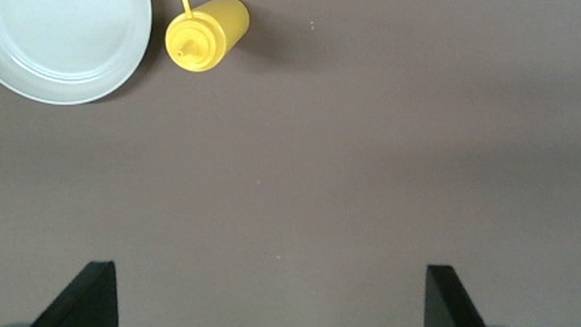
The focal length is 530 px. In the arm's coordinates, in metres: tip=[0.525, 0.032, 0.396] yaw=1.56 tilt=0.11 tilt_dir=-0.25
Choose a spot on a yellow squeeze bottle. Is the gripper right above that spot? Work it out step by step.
Yellow squeeze bottle: at (203, 34)
Where the gripper would land: (306, 59)
Offset right in the image ≈ -0.072 m
Offset up in the image ≈ 0.045 m
Image right, in the arm's axes = (cos(yaw), sin(yaw)) = (cos(1.56), sin(1.56)) = (0.011, 1.000)
Image up, in the arm's axes = (-sin(yaw), cos(yaw)) = (-1.000, 0.011)
Move = offset right × image right + offset up × image up = -0.072 × (0.011, 1.000) + 0.045 × (-1.000, 0.011) = (-0.046, -0.072) m
New position = tip + move = (0.525, 0.032) + (-0.046, -0.072) = (0.479, -0.040) m
Distance to move = √((-0.046)² + (-0.072)²) = 0.085 m
Lined up (within 0.02 m)? 0.085 ≥ 0.02, so no
